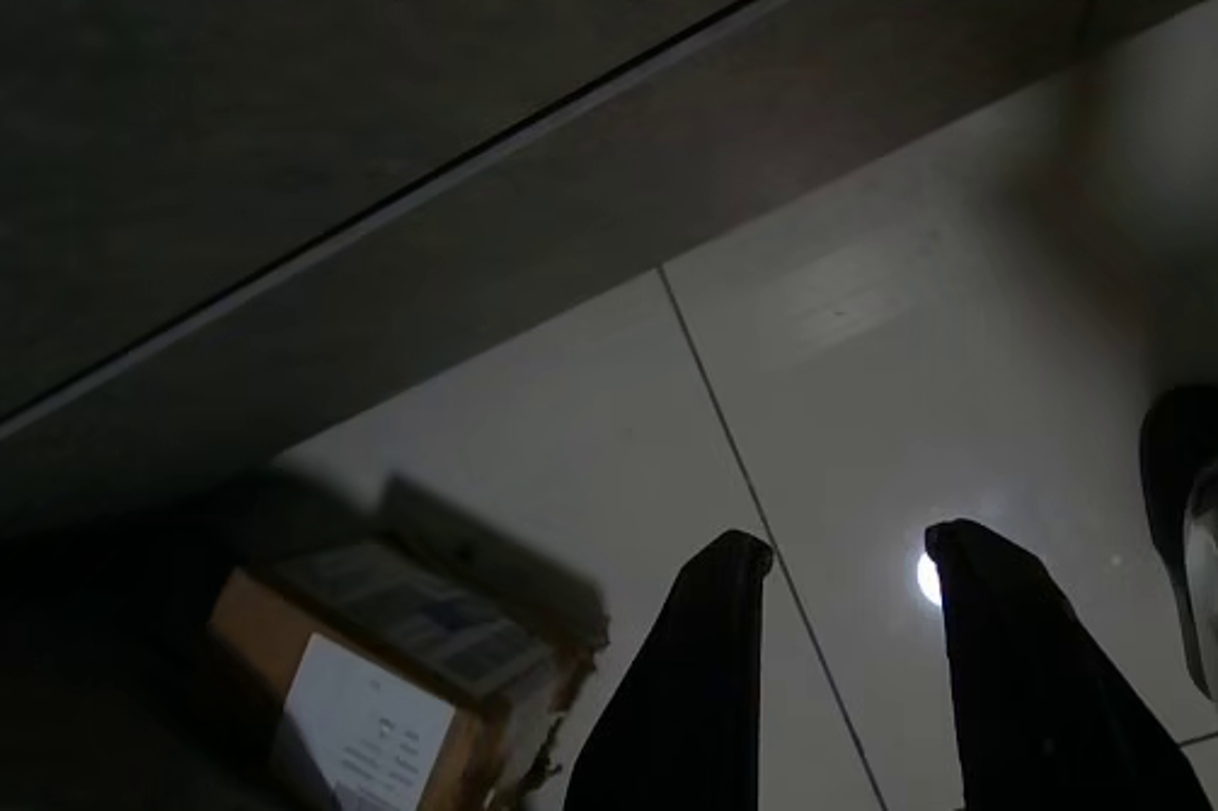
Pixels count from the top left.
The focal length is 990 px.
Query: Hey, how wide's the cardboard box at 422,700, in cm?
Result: 16.3
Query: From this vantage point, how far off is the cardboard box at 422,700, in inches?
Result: 22.3
